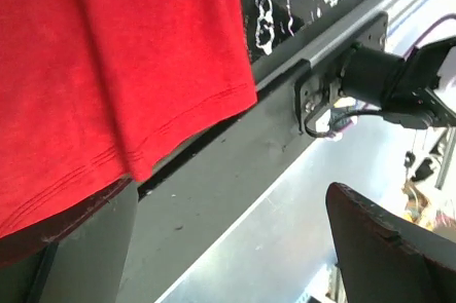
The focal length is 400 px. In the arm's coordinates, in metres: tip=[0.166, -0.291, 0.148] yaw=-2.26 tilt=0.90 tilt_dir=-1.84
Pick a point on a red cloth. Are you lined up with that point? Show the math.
Red cloth: at (75, 35)
Where the gripper would land if lowered straight down: (51, 87)
Gap right in the image ≈ 0.020 m
Gap up in the image ≈ 0.026 m
Image right, in the arm's axes = (cos(yaw), sin(yaw)) = (cos(-2.26), sin(-2.26)) = (-0.636, -0.772)
Image up, in the arm's axes = (-sin(yaw), cos(yaw)) = (0.772, -0.636)
Move = gap right × image right + gap up × image up = 0.020 × (-0.636, -0.772) + 0.026 × (0.772, -0.636) = (0.007, -0.032) m
Goal = tip + move = (0.166, -0.291) + (0.007, -0.032) = (0.173, -0.323) m
Length of the move = √(0.007² + (-0.032)²) = 0.033 m
Lined up (within 0.02 m)? 0.033 ≥ 0.02, so no
